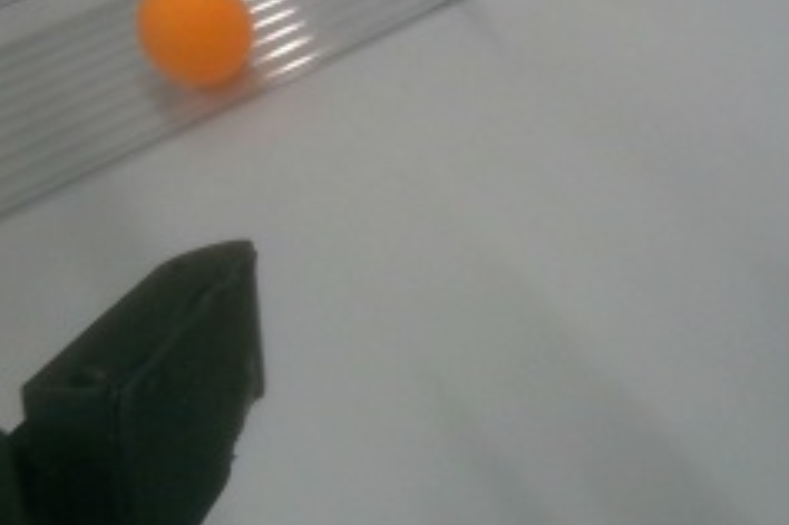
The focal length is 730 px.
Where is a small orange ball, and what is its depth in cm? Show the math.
Position in the image: (195, 18)
Opposite edges: (138, 28), (252, 28)
Span in the image = 252 − 138 = 114 px
Physical span ≈ 3.9 cm
Distance = focal length × physical span / span in the image = 730 × 3.9 / 114 = 25.0 cm
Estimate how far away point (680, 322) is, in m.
0.22
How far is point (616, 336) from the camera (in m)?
0.22
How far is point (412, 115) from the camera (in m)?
0.27
